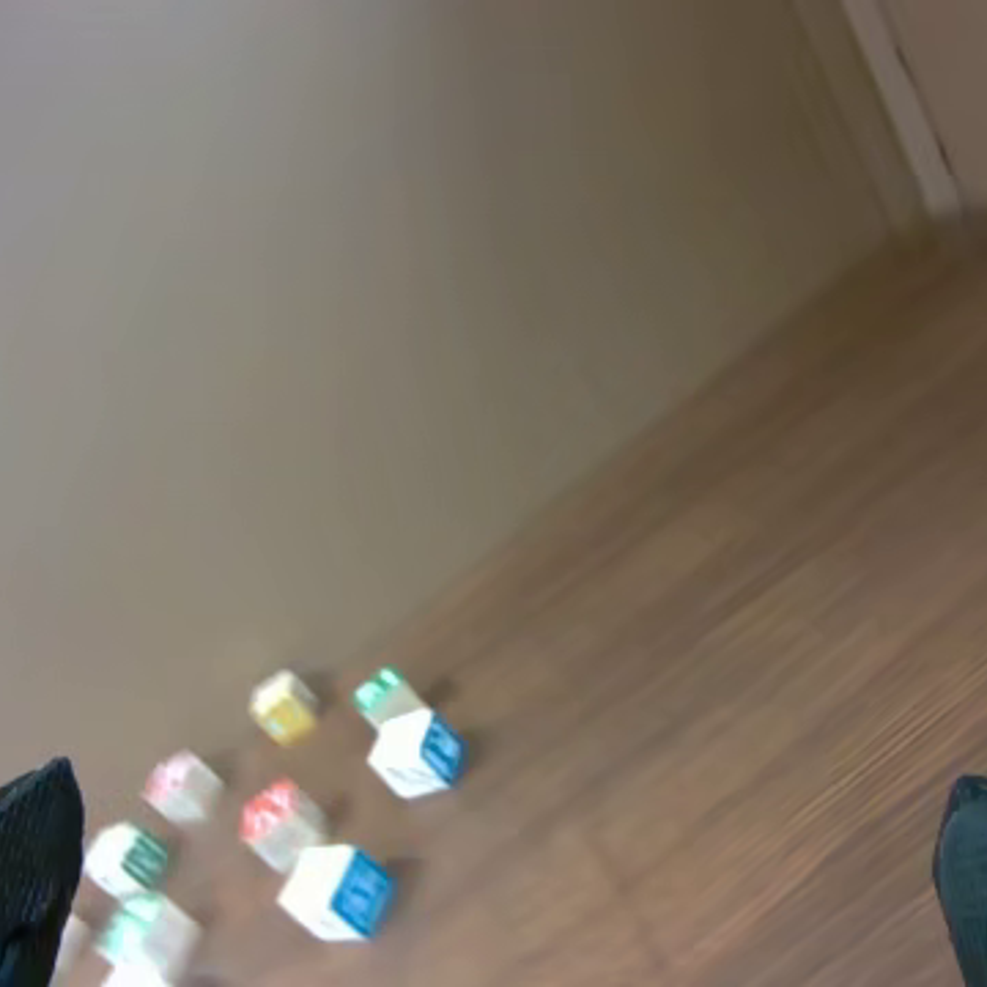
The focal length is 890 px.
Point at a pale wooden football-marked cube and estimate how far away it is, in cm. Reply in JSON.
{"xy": [338, 889], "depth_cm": 39.5}
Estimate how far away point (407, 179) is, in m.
0.580
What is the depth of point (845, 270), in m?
0.683
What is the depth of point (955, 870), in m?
0.091
